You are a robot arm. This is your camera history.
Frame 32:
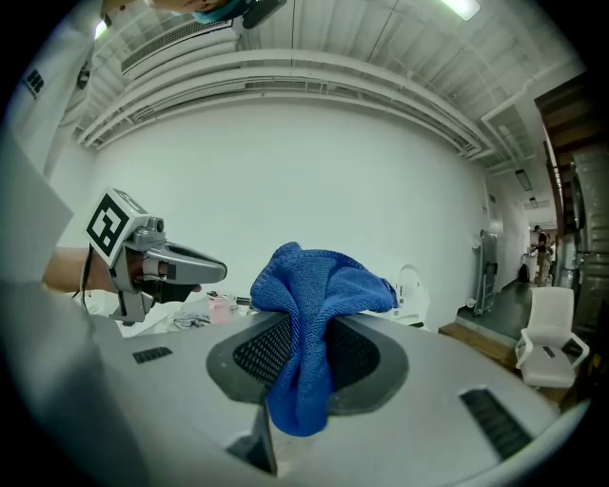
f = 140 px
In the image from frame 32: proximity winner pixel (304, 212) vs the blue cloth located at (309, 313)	the blue cloth located at (309, 313)
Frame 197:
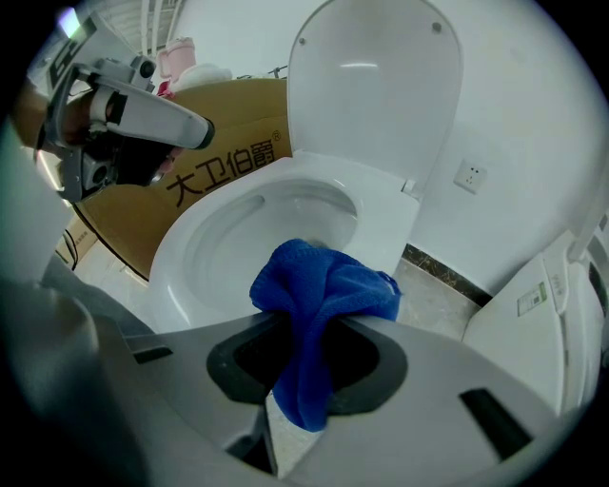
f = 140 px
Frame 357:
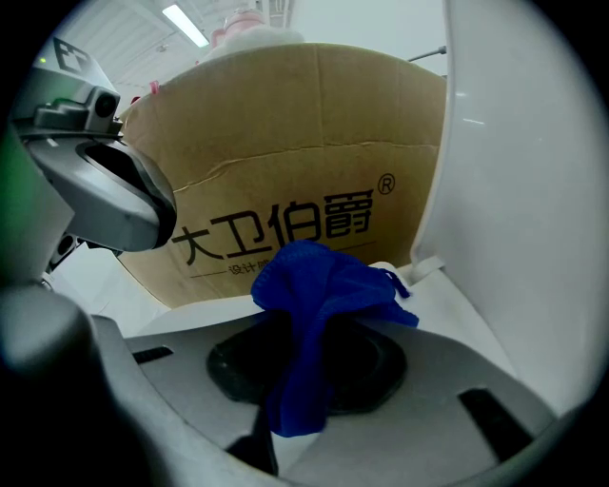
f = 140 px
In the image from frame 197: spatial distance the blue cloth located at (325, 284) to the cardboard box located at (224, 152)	44.4 centimeters
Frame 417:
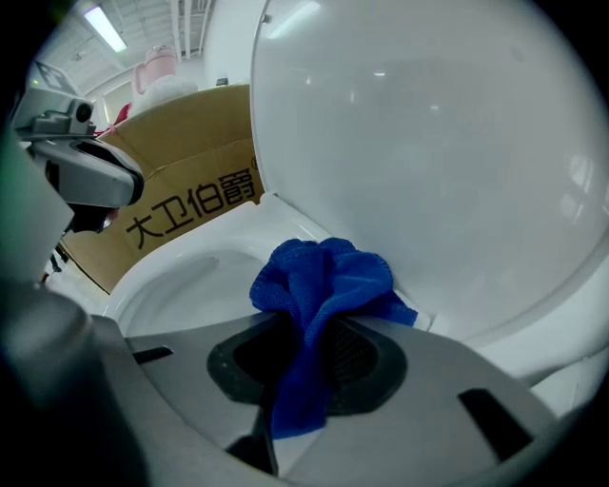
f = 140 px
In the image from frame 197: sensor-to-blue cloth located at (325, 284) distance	10.4 centimeters
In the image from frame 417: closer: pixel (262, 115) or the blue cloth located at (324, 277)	the blue cloth located at (324, 277)
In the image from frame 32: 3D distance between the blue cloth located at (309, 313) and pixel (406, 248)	144.2 centimeters
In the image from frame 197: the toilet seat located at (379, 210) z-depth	21.4 centimeters
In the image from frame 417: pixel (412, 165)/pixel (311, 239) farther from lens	pixel (311, 239)
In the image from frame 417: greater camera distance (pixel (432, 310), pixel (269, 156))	pixel (269, 156)
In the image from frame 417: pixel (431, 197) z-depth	6.4 centimeters
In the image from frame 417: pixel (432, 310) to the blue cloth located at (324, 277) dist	9.1 centimeters
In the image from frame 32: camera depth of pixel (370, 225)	117.3 centimeters
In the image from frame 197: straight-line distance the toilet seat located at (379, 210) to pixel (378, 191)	4.9 centimeters
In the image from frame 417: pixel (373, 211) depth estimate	10.3 centimeters
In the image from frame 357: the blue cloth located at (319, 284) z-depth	10.2 centimeters
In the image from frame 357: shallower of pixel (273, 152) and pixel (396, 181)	pixel (273, 152)
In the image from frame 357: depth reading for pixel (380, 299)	9.2 centimeters
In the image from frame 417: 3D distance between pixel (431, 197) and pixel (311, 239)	12.7 centimeters
